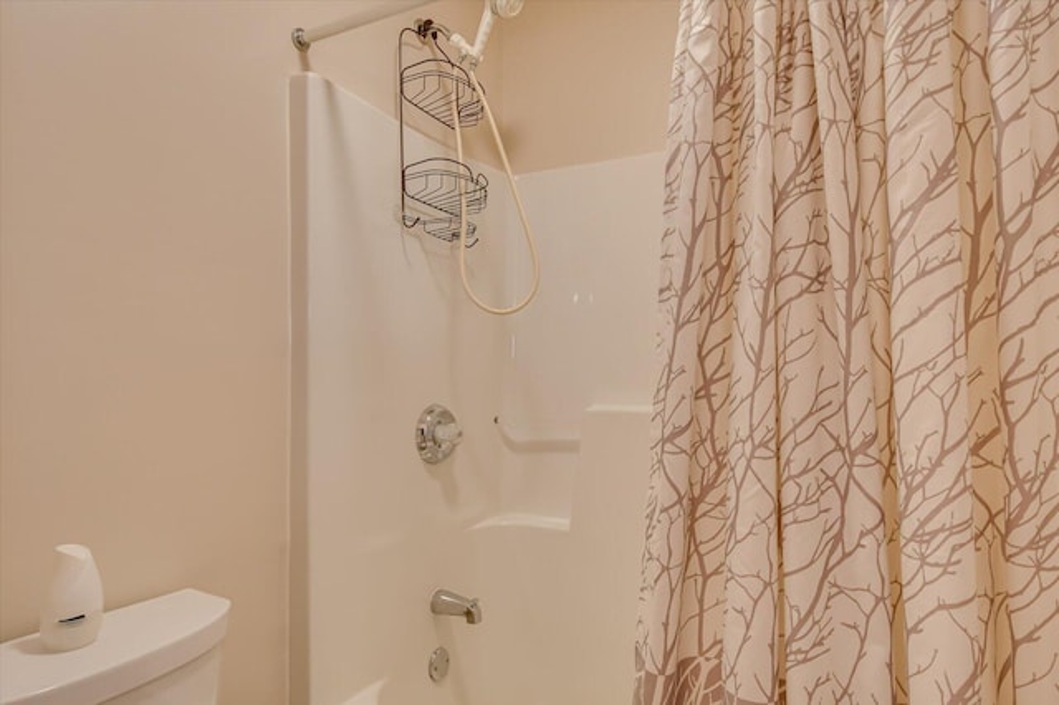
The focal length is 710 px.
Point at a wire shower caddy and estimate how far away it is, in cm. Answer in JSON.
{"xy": [437, 171], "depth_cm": 196.5}
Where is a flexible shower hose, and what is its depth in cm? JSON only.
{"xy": [515, 191], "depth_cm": 175.2}
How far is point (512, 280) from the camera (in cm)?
227.4
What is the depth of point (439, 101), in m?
2.002
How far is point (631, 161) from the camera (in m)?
2.098
